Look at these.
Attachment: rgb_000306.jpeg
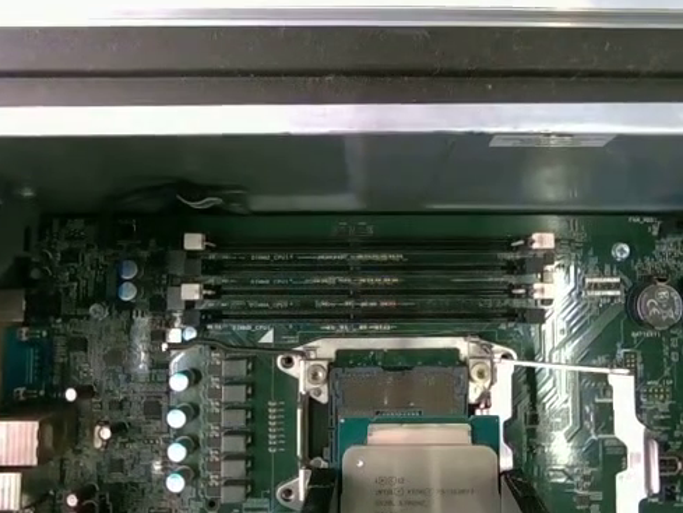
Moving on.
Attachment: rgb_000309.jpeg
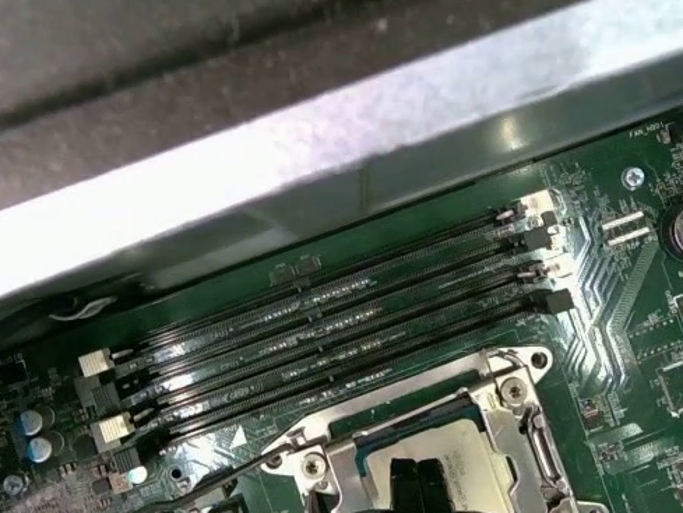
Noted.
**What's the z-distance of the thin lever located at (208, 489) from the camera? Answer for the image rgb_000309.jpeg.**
about 7in

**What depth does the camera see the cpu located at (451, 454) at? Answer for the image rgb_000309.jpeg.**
about 7in

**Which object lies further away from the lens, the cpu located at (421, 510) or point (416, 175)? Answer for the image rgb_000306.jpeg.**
point (416, 175)

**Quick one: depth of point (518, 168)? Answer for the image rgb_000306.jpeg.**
about 7in

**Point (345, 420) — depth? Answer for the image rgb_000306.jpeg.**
about 6in

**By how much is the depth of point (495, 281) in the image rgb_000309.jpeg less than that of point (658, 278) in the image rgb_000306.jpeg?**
2in

